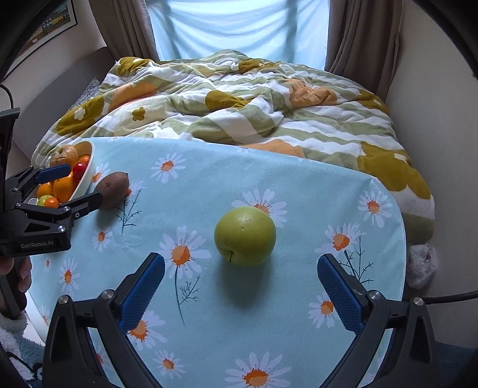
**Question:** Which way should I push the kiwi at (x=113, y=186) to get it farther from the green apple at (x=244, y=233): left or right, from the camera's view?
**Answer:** left

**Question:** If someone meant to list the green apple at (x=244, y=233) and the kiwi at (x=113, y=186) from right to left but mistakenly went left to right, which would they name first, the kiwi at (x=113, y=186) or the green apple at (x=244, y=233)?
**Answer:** the kiwi

